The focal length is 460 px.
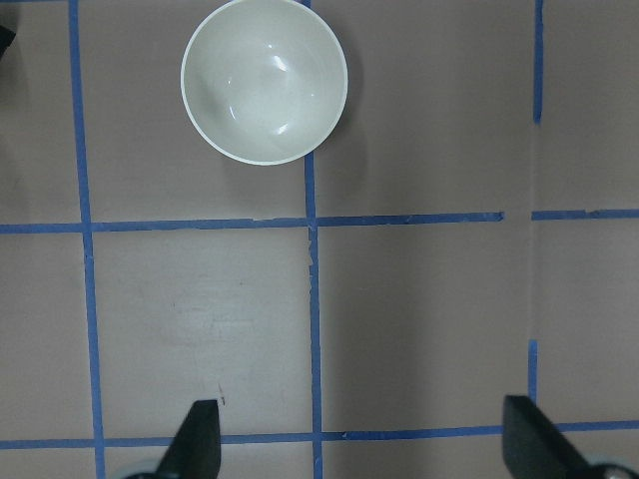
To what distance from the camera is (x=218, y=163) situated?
490 mm

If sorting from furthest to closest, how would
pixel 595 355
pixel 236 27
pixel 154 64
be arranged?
pixel 595 355 → pixel 154 64 → pixel 236 27

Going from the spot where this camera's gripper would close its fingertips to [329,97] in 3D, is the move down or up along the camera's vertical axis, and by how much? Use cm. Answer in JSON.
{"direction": "up", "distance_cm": 19.6}

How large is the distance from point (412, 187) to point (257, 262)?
0.185 m

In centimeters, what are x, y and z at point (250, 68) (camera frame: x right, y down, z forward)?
(-7.4, -17.8, 47.7)

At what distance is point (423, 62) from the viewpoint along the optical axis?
0.485 metres

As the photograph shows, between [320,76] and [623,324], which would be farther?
[623,324]

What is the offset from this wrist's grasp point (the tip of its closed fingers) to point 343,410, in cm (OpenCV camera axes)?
(1.2, 12.9, 35.0)

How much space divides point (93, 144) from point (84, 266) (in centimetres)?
13.0

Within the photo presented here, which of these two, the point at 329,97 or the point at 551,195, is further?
the point at 551,195

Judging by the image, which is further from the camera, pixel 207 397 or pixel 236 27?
pixel 207 397

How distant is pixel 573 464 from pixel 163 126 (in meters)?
0.472

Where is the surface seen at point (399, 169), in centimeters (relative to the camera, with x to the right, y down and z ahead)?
(8.3, -7.7, 49.3)

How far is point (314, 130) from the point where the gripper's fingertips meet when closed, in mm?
339

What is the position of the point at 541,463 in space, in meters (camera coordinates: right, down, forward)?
(0.057, 0.058, 0.120)

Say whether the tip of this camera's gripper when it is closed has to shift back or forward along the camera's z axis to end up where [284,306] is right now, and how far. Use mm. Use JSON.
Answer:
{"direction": "forward", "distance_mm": 340}

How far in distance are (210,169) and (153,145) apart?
0.064m

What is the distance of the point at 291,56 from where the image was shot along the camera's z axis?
47.0 centimetres

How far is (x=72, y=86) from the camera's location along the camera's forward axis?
0.478 m

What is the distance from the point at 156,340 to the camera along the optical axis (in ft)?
1.641

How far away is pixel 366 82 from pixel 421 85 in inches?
2.27

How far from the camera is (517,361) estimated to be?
0.510 meters

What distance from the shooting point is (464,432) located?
51.5 cm

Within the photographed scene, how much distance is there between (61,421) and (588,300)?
1.941ft

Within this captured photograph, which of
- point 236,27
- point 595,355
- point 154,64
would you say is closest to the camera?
point 236,27

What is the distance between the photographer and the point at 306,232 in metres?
0.496

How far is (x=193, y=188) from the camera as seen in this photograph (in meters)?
0.490
